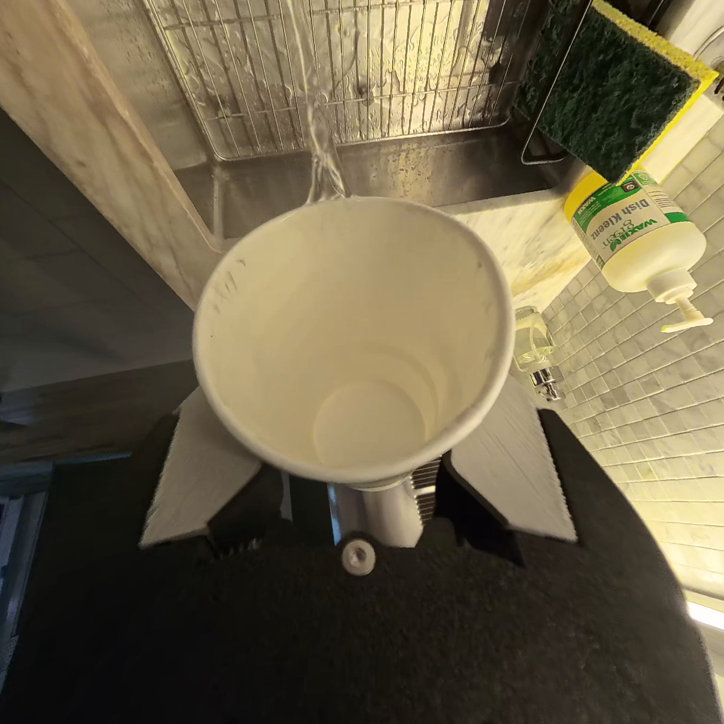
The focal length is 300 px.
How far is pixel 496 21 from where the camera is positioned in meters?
0.341

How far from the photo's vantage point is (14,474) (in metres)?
4.011

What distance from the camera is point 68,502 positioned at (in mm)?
3723

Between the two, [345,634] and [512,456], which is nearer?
[345,634]

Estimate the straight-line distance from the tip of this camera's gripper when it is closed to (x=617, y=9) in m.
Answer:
0.389

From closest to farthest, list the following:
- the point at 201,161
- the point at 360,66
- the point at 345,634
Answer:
the point at 345,634, the point at 360,66, the point at 201,161

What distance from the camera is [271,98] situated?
0.365 meters

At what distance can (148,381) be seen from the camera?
2386mm

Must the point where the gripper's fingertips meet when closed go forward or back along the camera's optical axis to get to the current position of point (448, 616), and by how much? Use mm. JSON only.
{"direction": "back", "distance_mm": 108}

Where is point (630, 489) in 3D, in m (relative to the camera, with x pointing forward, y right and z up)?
(0.492, 0.435, -0.206)

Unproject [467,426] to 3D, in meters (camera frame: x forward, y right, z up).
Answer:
(0.062, 0.022, -0.013)

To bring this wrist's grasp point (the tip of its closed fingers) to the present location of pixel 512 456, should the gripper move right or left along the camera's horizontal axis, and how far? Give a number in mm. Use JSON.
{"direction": "right", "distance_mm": 37}

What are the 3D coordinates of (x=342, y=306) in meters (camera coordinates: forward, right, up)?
(0.127, -0.008, 0.023)

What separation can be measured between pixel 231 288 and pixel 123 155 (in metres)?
0.256

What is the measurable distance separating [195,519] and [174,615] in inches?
0.72

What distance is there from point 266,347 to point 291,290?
0.024 metres

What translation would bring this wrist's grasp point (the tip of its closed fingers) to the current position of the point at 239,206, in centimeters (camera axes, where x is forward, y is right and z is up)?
(22.4, -15.2, 17.8)

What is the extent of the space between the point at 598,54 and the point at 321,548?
42.3 cm

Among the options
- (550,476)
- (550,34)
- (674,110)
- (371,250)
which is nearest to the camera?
(550,476)

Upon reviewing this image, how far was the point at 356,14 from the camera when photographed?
0.317 metres

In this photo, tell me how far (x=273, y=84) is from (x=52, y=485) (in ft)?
17.632

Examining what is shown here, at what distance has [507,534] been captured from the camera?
0.198 feet

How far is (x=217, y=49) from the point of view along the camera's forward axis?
1.053 feet

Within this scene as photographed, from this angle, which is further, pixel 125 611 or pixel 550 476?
pixel 550 476

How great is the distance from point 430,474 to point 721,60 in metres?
0.766

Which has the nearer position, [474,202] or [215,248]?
[215,248]

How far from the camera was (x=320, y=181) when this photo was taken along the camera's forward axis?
0.396 meters
